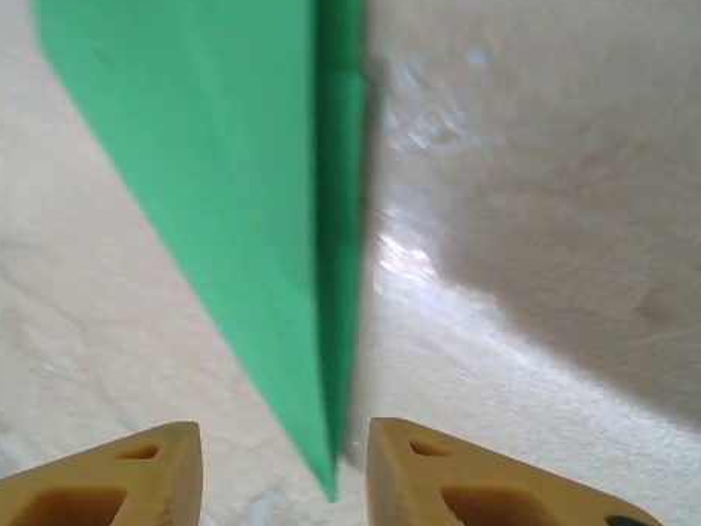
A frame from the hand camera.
Could you tell me how far to the left or right the green paper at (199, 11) is from the fingers? Answer in centimetres. Number only. Use signs: + is left.
1.9
The green paper - up or down from the gripper axis in the wrist image?
up
Robot self-check: advance 9 cm in gripper direction; still short of the green paper?
No.
